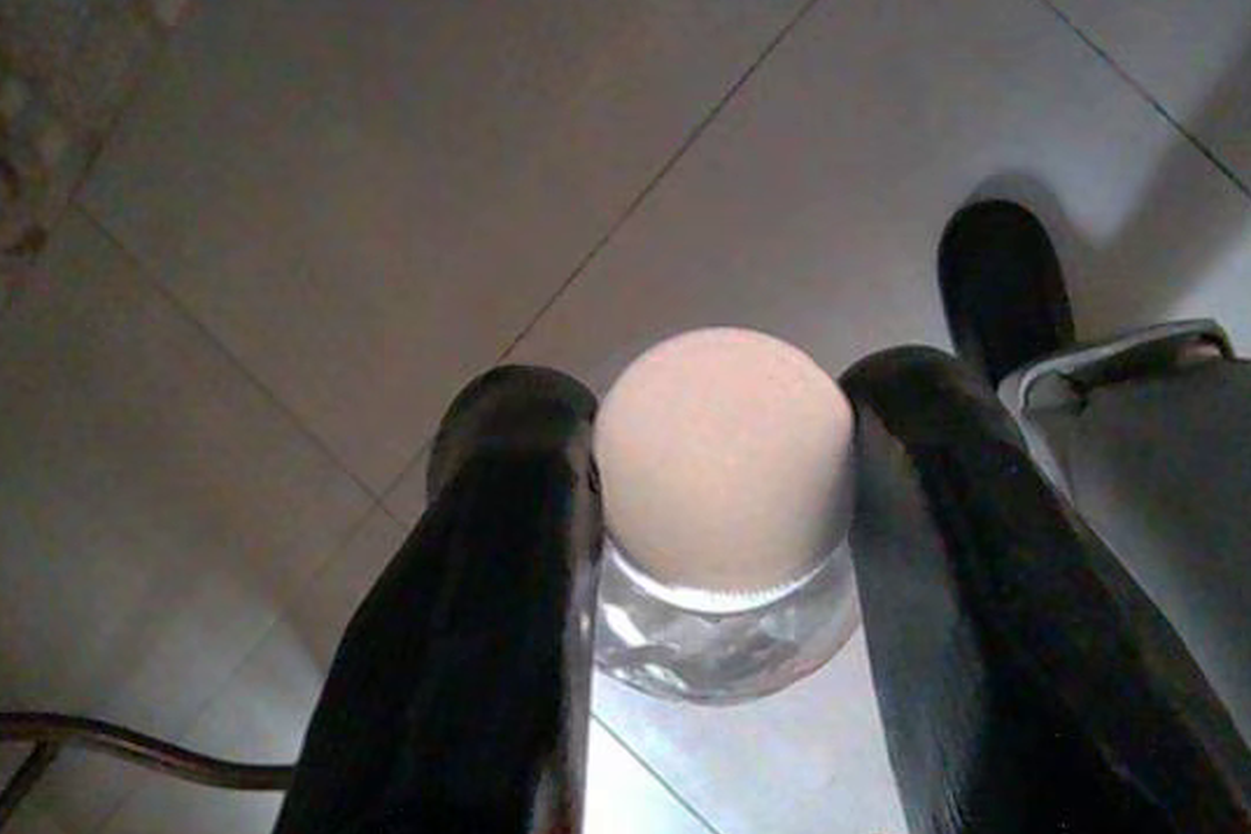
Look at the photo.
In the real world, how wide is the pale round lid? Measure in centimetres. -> 2.4 centimetres
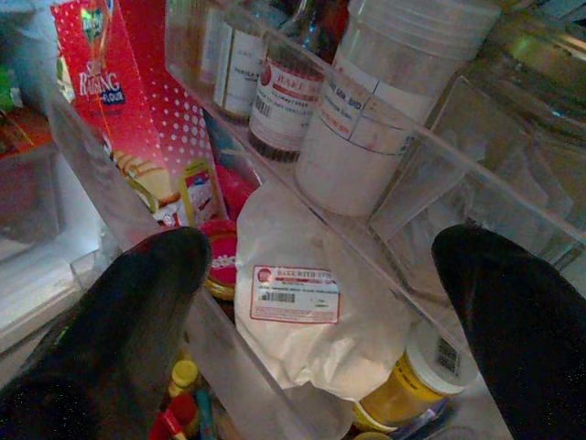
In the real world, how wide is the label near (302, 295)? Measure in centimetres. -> 3.4 centimetres
